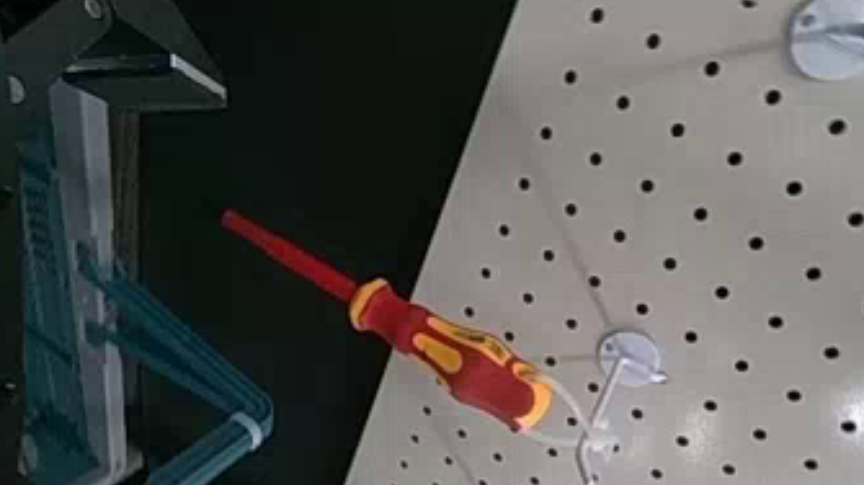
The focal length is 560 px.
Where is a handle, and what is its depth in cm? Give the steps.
Pixel: (488, 377)
Edge pixels: (352, 304), (547, 405)
Apparent size = √((547 - 352)² + (405 - 304)²) = 220 px
Actual size ≈ 9.8 cm
Distance from the camera = focal length × actual size / apparent size = 560 × 9.8 / 220 = 24.9 cm
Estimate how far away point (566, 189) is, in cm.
29.1
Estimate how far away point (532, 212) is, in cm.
30.4
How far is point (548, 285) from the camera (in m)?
0.315
